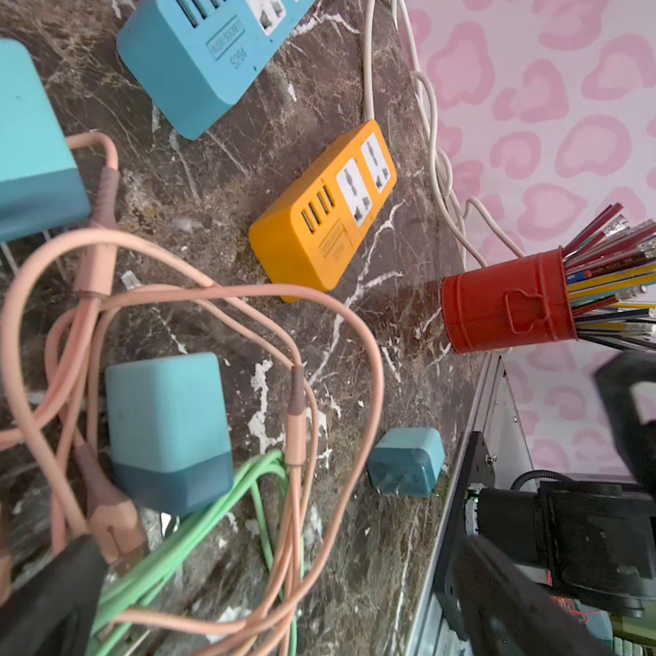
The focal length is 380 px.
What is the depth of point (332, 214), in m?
0.223
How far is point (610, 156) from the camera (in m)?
0.462
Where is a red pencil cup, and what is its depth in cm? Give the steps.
Pixel: (503, 303)
Edge pixels: (499, 264), (513, 345)
Span in pixels = sqrt((513 - 499)**2 + (345 - 264)**2) = 82 px
Physical span ~ 8.4 cm
Depth = focal length * physical span / span in pixels = 380 * 8.4 / 82 = 38.9 cm
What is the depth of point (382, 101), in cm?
39.2
